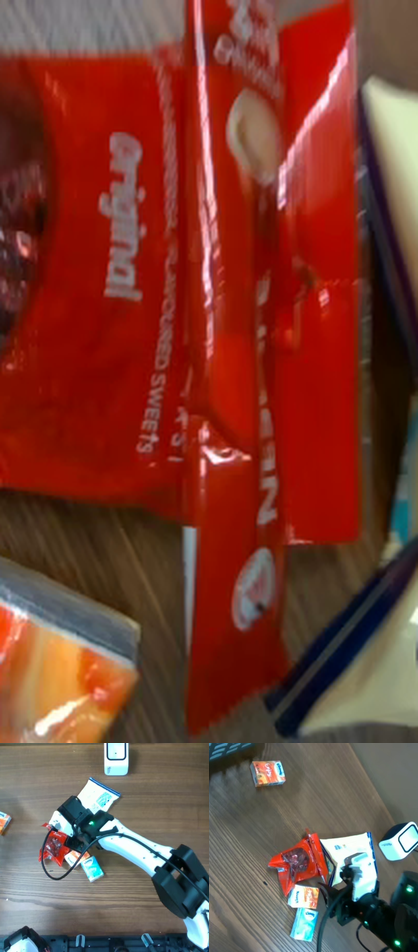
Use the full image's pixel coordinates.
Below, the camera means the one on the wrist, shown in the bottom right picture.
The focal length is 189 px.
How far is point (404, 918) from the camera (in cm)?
8.6
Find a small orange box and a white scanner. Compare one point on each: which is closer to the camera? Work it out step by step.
Small orange box: pixel (267, 773), depth ≈ 43.5 cm
White scanner: pixel (401, 840), depth ≈ 61.9 cm
Comparison: 43.5 < 61.9
Answer: small orange box
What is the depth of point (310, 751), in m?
0.54
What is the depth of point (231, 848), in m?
0.40
